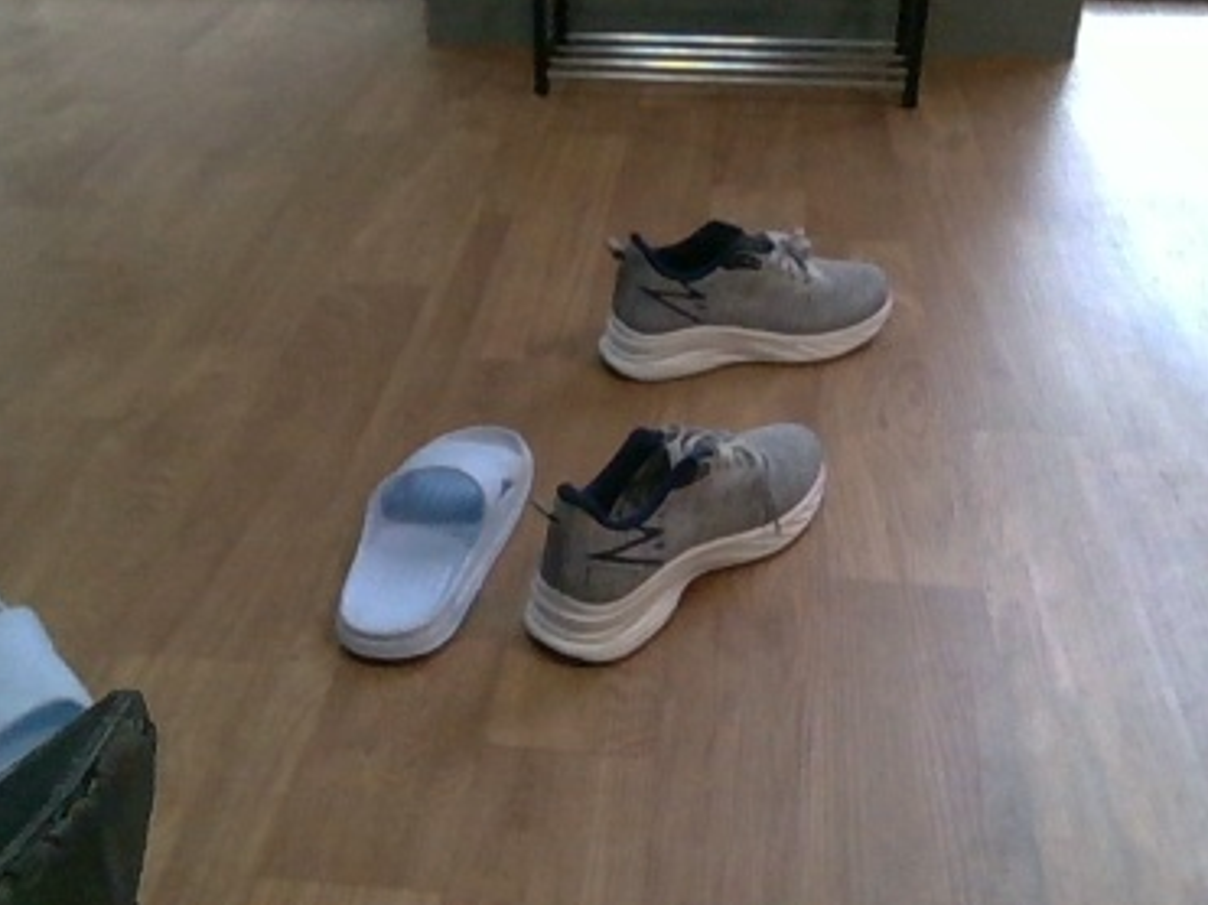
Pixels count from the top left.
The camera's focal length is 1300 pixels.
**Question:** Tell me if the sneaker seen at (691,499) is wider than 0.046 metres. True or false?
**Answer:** true

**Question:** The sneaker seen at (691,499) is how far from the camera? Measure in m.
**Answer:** 0.878

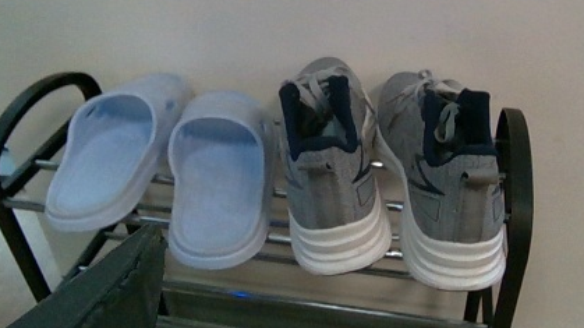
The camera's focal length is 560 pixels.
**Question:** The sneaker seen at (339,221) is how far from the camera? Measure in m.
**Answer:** 0.416

